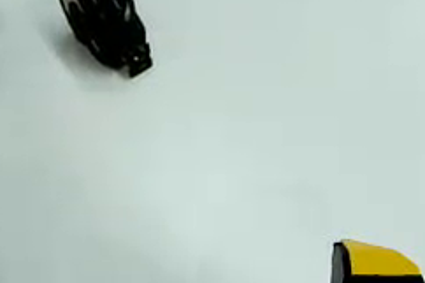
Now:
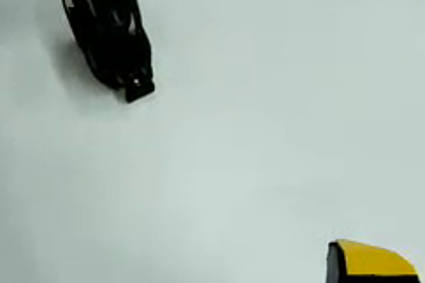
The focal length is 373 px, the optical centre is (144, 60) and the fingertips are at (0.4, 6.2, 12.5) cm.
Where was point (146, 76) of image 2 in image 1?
[144, 53]
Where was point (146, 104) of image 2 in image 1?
[147, 77]
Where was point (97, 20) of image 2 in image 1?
[98, 8]
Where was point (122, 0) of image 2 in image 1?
out of view
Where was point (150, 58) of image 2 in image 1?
[145, 38]
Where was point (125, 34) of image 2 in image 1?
[121, 20]
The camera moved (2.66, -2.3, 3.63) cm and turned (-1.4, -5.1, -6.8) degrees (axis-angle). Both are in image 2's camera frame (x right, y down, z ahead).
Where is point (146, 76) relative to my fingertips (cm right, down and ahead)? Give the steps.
Same point in image 1: (144, 53)
Lens distortion: small
Without the rotation = (144, 53) rotated by (1.4, 5.1, 6.8) degrees = (179, 46)
Disparity in x = 179 − 146 = 33 px
Pixels from centre = 179 − 144 = 35 px
Depth = (focal length × move right − pixels from centre × move ahead) / disparity = (373 × 2.66 − 35 × 3.63) / 33 = (992.18 − 127.05) / 33 = 865.13 / 33 = 26.2 cm
Right of the camera = (x − centre x) × depth / focal length = (146 − 144) × 26.2 / 373 = 0.1 cm
Down from the camera = (y − centre y) × depth / focal length = (76 − 60) × 26.2 / 373 = 1.1 cm
From the fingertips = (right, down, depth) − fingertips = (0.1, 1.1, 26.2) − (0.4, 6.2, 12.5) = (-0.3, -5.1, 13.7) cm
Between the fingers? no
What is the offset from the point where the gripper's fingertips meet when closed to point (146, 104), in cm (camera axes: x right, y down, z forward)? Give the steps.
Same point in image 1: (147, 77)
Lens distortion: small
Without the rotation = (147, 77) rotated by (1.4, 5.1, 6.8) degrees = (179, 70)
Disparity in y = 70 − 104 = -34 px
Pixels from centre = 70 − 60 = 10 px
Depth = (focal length × move down − pixels from centre × move ahead) / disparity = (373 × (-2.3) − 10 × 3.63) / (-34) = (-857.9 − 36.3) / (-34) = -894.2 / (-34) = 26.3 cm
Right of the camera = (x − centre x) × depth / focal length = (146 − 144) × 26.3 / 373 = 0.1 cm
Down from the camera = (y − centre y) × depth / focal length = (104 − 60) × 26.3 / 373 = 3.1 cm
From the fingertips = (right, down, depth) − fingertips = (0.1, 3.1, 26.3) − (0.4, 6.2, 12.5) = (-0.3, -3.1, 13.8) cm
Between the fingers? no
